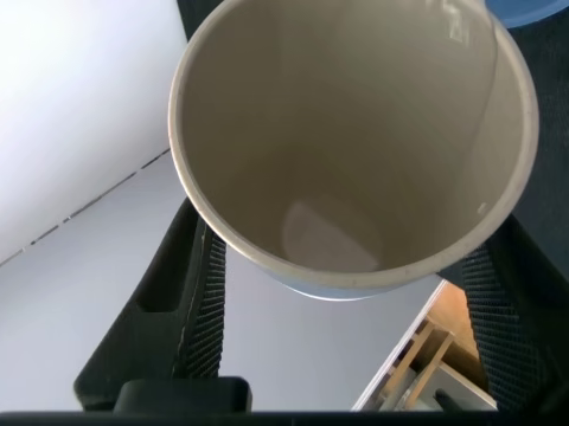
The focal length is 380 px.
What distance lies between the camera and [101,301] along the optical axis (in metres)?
0.453

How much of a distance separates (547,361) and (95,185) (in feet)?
1.756

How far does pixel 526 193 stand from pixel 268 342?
0.276 m

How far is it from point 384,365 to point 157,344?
0.355 m

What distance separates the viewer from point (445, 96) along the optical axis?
0.109 meters

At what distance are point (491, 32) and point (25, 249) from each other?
56.1 cm

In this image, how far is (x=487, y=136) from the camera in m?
0.096

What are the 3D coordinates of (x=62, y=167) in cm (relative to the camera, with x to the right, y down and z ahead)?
(-26.2, -5.4, 46.3)

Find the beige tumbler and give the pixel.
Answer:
(346,130)

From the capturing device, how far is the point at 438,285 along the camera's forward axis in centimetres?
41.3

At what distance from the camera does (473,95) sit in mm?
99

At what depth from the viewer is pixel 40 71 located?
1.252ft

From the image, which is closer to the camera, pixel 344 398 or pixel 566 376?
pixel 566 376

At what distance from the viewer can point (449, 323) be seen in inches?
77.11

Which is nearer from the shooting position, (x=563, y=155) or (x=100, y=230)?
(x=563, y=155)

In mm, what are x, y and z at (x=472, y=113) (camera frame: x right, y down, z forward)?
(51, -27, 102)

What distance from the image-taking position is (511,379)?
0.082 m
